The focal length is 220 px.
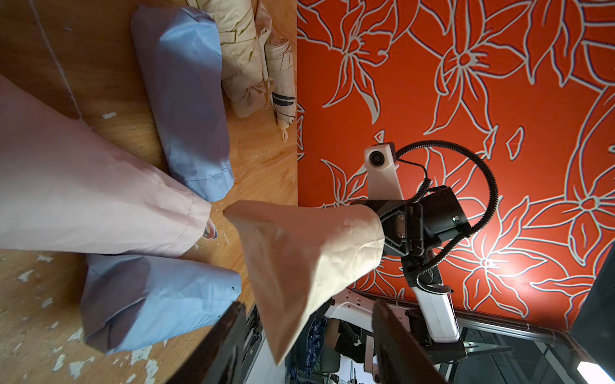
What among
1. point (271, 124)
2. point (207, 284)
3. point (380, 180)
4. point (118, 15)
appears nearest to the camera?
point (118, 15)

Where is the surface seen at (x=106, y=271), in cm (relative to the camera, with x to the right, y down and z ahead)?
(-14.0, 5.1, 15.7)

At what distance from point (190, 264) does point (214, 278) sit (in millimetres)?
35

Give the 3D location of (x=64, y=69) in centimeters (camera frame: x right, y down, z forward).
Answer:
(-15.7, -7.4, 14.3)

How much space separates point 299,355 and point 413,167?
30.10 inches

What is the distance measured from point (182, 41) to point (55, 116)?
0.337ft

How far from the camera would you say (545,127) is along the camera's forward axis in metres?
0.593

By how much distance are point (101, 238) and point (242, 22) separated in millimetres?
245

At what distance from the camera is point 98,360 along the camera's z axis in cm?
18.1

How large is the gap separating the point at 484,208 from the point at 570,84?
0.356 m

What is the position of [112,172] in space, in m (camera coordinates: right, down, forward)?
(-0.119, -0.011, 0.136)

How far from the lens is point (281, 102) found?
0.456 meters

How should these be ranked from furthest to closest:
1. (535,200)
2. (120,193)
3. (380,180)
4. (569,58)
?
(535,200) → (569,58) → (380,180) → (120,193)

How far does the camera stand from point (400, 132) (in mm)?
684

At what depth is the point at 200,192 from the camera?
228mm

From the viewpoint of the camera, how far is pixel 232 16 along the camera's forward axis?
0.243m

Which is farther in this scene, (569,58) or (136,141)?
(569,58)

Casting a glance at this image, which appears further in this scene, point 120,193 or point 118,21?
point 118,21

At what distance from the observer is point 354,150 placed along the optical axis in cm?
73.4

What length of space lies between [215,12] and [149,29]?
9.5cm

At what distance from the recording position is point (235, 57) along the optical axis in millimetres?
265

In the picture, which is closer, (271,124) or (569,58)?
(271,124)

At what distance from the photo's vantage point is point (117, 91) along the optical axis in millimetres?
175
